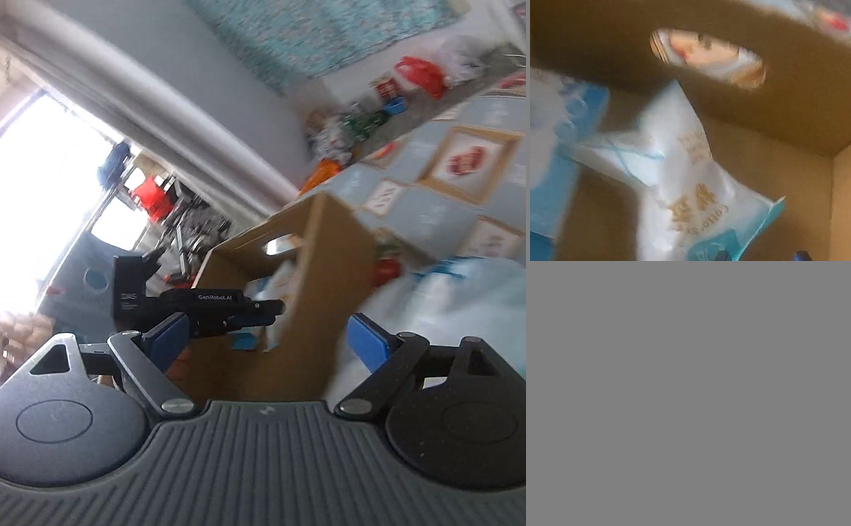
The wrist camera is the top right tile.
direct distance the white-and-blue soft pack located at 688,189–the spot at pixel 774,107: 10 centimetres.
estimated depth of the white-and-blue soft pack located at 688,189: 17 centimetres.
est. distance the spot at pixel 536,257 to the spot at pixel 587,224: 4 centimetres.
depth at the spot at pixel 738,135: 26 centimetres.
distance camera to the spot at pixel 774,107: 24 centimetres.
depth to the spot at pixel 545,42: 22 centimetres.
